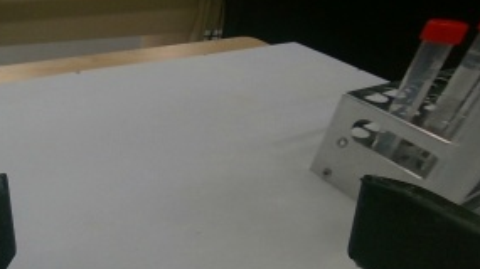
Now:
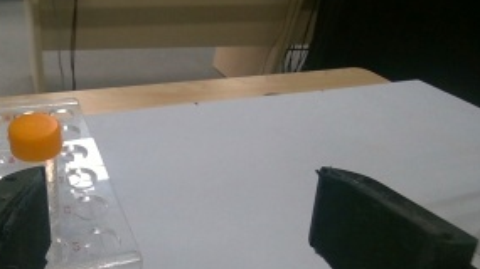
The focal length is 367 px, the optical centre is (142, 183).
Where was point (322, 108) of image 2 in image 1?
[201, 69]
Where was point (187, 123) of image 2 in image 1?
[66, 89]
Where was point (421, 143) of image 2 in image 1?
[287, 92]
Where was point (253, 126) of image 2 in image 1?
[131, 88]
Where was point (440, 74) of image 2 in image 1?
[331, 45]
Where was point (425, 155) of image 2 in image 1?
[288, 101]
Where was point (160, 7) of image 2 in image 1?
out of view
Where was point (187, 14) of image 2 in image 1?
[103, 4]
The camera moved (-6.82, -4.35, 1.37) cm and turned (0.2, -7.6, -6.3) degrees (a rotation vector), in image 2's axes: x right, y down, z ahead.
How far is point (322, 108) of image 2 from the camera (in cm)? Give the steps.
Same point in image 1: (201, 69)
Lens distortion: small
Corrected for the turn = (201, 69) rotated by (-0.2, 7.6, 6.3) degrees = (265, 77)
Disparity in x = 265 - 322 = -57 px
Pixels from centre = 265 - 142 = 123 px
Depth = (focal length * move right - pixels from centre * move ahead) / disparity = (367 * (-6.82) - 123 * 1.37) / (-57) = (-2502.94 - 168.51) / (-57) = -2671.45 / (-57) = 46.9 cm
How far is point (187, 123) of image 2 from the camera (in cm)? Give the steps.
Same point in image 1: (66, 89)
Lens distortion: small
Corrected for the turn = (66, 89) rotated by (-0.2, 7.6, 6.3) degrees = (126, 87)
Disparity in x = 126 - 187 = -61 px
Pixels from centre = 126 - 142 = -16 px
Depth = (focal length * move right - pixels from centre * move ahead) / disparity = (367 * (-6.82) - (-16) * 1.37) / (-61) = (-2502.94 - (-21.92)) / (-61) = -2481.02 / (-61) = 40.7 cm
